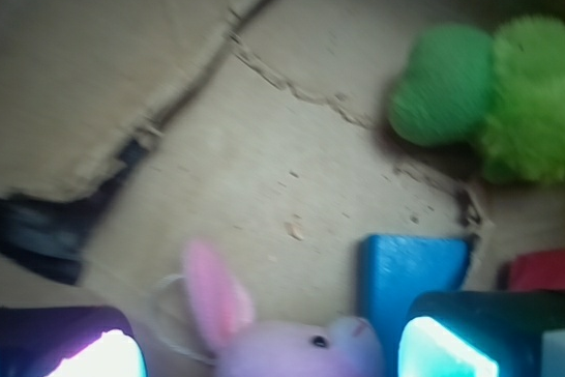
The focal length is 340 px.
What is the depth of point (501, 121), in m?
0.089
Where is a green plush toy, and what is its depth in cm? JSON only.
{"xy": [513, 92], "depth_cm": 8.6}
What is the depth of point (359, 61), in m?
0.129
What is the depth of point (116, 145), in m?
0.104
